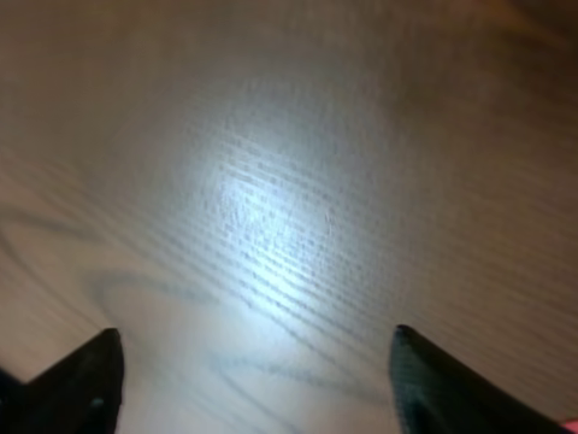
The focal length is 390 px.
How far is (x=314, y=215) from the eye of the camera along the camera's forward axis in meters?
0.188

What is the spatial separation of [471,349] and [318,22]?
0.529 feet

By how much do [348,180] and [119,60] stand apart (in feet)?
0.418

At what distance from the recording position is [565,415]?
0.189 meters

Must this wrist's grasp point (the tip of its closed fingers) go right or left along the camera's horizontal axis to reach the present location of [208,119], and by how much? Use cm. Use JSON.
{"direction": "left", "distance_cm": 3.0}

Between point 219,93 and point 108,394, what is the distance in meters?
0.137

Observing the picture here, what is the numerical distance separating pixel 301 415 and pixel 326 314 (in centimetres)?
7.8

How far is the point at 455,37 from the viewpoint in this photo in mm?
147

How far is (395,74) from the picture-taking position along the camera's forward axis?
156 millimetres

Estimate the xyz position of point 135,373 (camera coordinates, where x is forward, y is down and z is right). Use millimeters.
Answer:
(274, 113, -112)

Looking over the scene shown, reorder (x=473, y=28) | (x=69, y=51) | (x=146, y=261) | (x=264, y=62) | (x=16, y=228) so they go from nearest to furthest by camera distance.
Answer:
(x=473, y=28) → (x=264, y=62) → (x=69, y=51) → (x=146, y=261) → (x=16, y=228)

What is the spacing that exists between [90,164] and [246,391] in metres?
0.168

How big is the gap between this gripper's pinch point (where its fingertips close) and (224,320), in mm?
141

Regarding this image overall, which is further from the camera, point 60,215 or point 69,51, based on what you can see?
point 60,215

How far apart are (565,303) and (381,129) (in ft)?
0.342

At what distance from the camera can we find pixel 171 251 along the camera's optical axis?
22.2 cm

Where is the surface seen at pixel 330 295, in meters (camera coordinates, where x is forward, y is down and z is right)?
(0.202, 0.040, 0.021)

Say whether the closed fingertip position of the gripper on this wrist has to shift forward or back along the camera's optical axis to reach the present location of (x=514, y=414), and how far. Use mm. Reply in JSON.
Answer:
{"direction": "back", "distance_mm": 32}

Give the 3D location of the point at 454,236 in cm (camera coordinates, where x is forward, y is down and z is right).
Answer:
(17.3, 0.8, 7.0)

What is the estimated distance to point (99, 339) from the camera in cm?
8.3

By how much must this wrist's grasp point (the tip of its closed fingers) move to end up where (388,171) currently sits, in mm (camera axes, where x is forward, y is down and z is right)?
(76, -54, 51)

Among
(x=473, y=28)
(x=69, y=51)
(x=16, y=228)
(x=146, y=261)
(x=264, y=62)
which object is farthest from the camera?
(x=16, y=228)

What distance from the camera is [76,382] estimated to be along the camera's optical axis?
6.9cm

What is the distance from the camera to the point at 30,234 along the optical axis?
25.5 cm

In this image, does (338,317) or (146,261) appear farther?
(146,261)

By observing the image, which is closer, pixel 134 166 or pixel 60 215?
pixel 134 166

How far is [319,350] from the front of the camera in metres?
0.217
